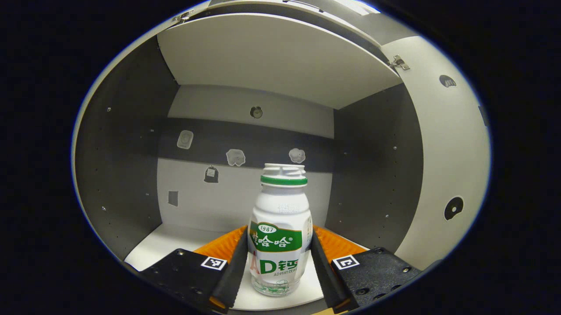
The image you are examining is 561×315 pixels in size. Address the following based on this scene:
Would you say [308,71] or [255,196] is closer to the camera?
[308,71]

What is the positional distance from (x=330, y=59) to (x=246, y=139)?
27.0 cm

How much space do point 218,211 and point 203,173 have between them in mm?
110

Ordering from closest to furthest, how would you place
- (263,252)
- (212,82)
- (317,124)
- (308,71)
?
(263,252)
(308,71)
(212,82)
(317,124)

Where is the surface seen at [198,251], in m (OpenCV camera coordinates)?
(-0.062, 0.080, 0.071)

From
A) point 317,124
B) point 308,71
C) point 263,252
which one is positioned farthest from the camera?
point 317,124

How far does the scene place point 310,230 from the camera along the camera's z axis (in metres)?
0.101

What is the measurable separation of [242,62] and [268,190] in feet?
0.919

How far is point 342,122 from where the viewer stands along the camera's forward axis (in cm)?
37.4

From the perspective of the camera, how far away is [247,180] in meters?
0.321

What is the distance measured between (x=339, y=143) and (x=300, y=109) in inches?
6.25

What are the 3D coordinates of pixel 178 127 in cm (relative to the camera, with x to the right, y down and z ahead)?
(-24.5, -9.0, 26.5)

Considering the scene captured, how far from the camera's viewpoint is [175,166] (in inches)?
10.34

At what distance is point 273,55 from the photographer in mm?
191

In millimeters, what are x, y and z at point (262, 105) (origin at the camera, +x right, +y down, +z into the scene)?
(-44, -159, 332)

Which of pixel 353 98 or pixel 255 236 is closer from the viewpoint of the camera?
pixel 255 236

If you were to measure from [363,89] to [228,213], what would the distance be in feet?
1.569

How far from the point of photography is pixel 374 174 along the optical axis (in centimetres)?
25.7

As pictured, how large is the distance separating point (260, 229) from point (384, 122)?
1.062ft

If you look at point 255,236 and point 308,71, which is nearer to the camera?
point 255,236

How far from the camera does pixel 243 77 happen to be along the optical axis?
0.881ft

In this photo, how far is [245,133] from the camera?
0.321 m

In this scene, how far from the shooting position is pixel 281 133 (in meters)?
0.348
